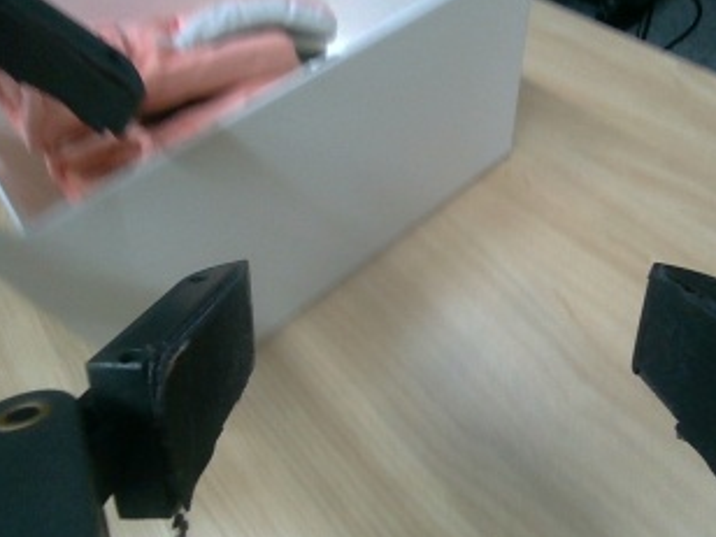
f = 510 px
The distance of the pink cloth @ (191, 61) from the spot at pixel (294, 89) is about 9.1 centimeters.
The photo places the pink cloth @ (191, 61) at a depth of 26.7 centimeters.
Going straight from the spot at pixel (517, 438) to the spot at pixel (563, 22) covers 38.4 centimeters.
